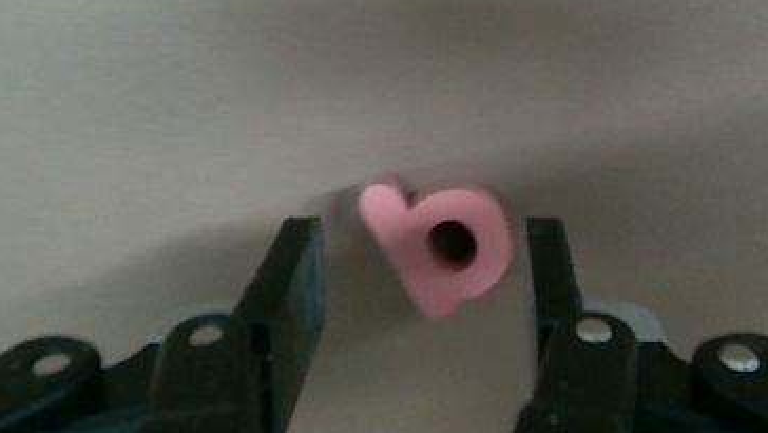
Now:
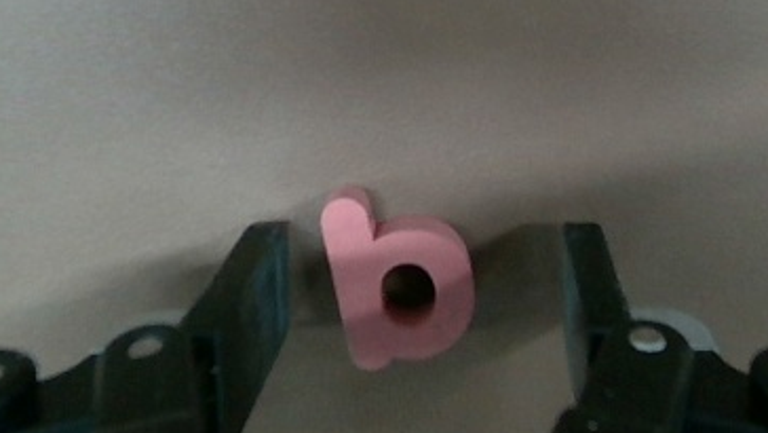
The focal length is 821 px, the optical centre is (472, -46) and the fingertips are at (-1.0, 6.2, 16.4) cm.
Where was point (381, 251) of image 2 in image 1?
[421, 215]
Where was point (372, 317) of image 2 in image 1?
[422, 270]
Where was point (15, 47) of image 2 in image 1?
[94, 57]
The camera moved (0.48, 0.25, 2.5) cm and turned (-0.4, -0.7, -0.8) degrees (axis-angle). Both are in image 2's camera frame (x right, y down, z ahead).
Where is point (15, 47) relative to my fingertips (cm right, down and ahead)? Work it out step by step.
Same point in image 1: (94, 57)
Lens distortion: small
Without the rotation = (94, 57) rotated by (0.4, 0.7, 0.8) degrees = (105, 45)
Parallax in x = 105 - 15 = 90 px
Pixels from centre = 105 - 472 = -367 px
Depth = (focal length * move right - pixels from centre * move ahead) / parallax = (821 * 0.48 - (-367) * 2.5) / 90 = (394.08 - (-917.5)) / 90 = 1311.58 / 90 = 14.6 cm
Right of the camera = (x - centre x) * depth / focal length = (15 - 472) * 14.6 / 821 = -8.1 cm
Down from the camera = (y - centre y) * depth / focal length = (47 - (-46)) * 14.6 / 821 = 1.7 cm
Offset = (right, down, depth) - fingertips = (-8.1, 1.7, 14.6) - (-1.0, 6.2, 16.4) = (-7.1, -4.5, -1.8) cm
Between the fingers? no
